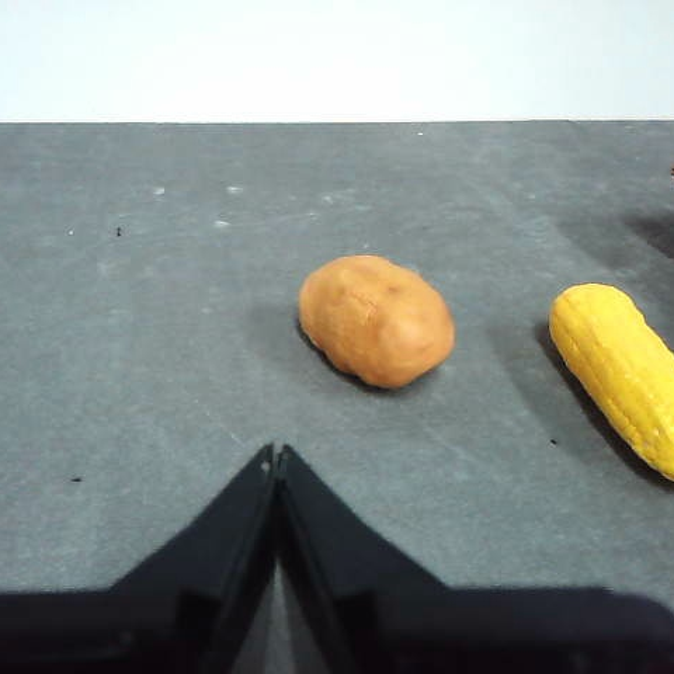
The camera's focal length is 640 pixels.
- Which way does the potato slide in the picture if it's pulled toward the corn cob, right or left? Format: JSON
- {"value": "right"}
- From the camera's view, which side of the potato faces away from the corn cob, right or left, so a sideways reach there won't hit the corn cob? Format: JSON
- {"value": "left"}
